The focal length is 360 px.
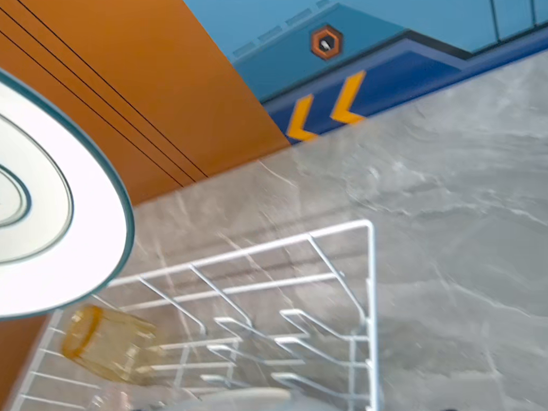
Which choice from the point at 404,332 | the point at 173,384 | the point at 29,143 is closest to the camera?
the point at 29,143

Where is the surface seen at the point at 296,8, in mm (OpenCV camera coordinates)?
(29, -224, 447)

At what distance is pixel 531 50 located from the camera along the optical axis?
41.9cm

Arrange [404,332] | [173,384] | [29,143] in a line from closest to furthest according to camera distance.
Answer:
[29,143] < [404,332] < [173,384]

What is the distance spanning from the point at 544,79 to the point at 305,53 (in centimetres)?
28.4

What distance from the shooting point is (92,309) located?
0.449 metres

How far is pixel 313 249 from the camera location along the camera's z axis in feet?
1.456

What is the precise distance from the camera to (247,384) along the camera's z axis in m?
0.395

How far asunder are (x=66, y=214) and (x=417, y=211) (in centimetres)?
32.5

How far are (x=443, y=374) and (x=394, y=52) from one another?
0.366m

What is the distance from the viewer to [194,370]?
45.4 cm

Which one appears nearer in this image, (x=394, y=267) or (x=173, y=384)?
(x=394, y=267)

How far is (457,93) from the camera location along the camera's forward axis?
0.440 meters

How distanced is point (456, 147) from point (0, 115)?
0.403 m

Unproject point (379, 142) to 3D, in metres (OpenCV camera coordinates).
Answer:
(0.143, -0.079, 0.476)

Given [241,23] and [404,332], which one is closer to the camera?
[404,332]

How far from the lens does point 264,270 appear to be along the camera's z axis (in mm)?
476

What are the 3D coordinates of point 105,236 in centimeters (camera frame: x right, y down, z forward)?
(-10.0, 1.8, 22.1)

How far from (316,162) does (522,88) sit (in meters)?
0.266

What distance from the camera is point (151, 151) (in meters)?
0.702

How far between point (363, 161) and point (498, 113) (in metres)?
0.163

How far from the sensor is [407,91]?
50.3 cm

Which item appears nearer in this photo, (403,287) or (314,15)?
(403,287)
